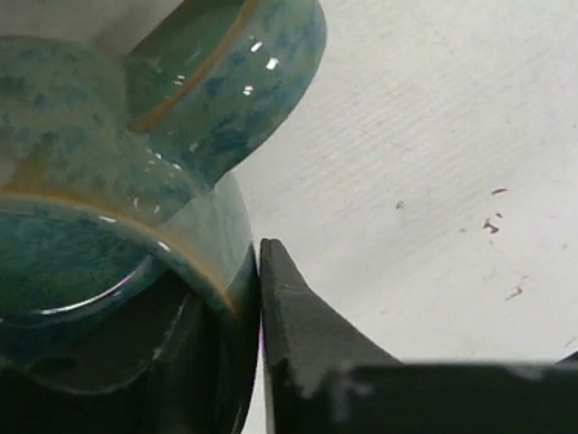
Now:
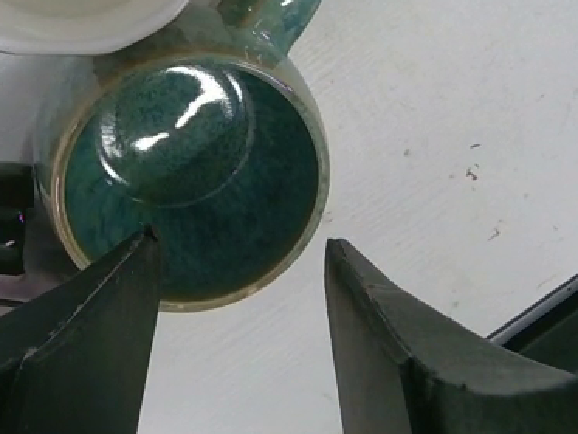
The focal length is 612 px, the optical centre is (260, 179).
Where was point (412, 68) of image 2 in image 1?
[413, 94]
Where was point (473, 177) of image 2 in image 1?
[492, 229]
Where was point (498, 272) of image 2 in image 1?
[515, 332]
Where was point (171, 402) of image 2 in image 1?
out of view
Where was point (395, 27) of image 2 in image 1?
[388, 34]
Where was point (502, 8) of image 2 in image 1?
[560, 0]
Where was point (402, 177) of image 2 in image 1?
[391, 235]
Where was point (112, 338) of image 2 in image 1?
on the gripper
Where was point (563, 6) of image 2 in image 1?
out of view
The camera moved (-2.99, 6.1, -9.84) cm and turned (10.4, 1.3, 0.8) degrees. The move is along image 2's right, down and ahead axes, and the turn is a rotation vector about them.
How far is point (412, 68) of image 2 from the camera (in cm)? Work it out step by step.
Match in image 1: (413, 94)
Lens distortion: small
Without the rotation = (413, 94) rotated by (-10.4, -1.3, -0.8) degrees = (397, 204)
Shift in y = 204 - 68 = 136 px
Pixels from centre = 204 - 179 = 25 px
Depth = (focal length * move down - pixels from centre * move ahead) / shift = (612 * 6.1 - 25 * (-9.84)) / 136 = (3733.2 - (-246)) / 136 = 3979.2 / 136 = 29.3 cm
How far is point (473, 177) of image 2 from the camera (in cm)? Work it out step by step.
Match in image 1: (492, 229)
Lens distortion: small
Without the rotation = (492, 229) rotated by (-10.4, -1.3, -0.8) degrees = (485, 340)
Shift in y = 340 - 177 = 163 px
Pixels from centre = 340 - 179 = 161 px
Depth = (focal length * move down - pixels from centre * move ahead) / shift = (612 * 6.1 - 161 * (-9.84)) / 163 = (3733.2 - (-1584.24)) / 163 = 5317.44 / 163 = 32.6 cm
